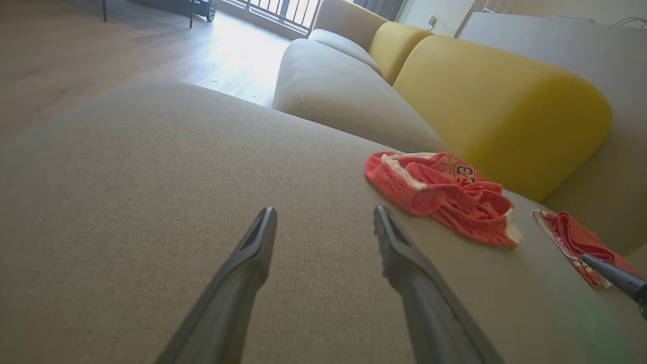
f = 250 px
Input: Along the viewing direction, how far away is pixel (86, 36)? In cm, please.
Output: approximately 120.8 centimetres
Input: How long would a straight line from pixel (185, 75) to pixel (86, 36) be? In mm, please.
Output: approximately 550 millimetres
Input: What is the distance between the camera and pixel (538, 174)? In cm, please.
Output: approximately 73.4 centimetres
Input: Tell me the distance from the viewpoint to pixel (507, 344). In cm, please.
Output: approximately 22.7 centimetres
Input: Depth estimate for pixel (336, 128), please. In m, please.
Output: approximately 0.665 metres
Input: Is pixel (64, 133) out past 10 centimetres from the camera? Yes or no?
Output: yes
